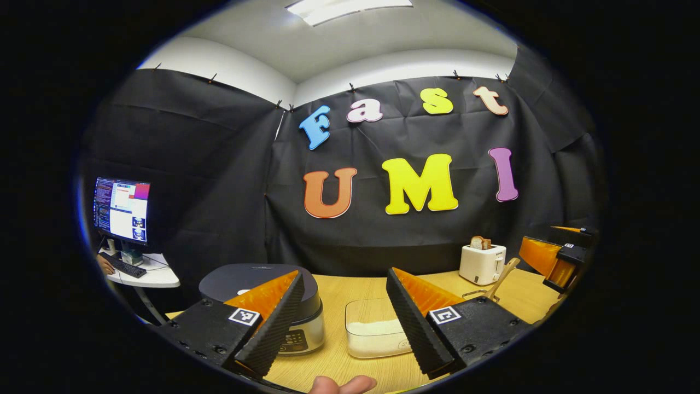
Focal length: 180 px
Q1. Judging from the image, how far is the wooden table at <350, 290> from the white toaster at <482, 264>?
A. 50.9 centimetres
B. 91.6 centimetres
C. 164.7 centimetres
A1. A

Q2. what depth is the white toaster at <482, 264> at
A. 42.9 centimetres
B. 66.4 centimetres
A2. A

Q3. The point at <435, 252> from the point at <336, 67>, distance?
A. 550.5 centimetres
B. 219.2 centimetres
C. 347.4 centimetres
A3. B

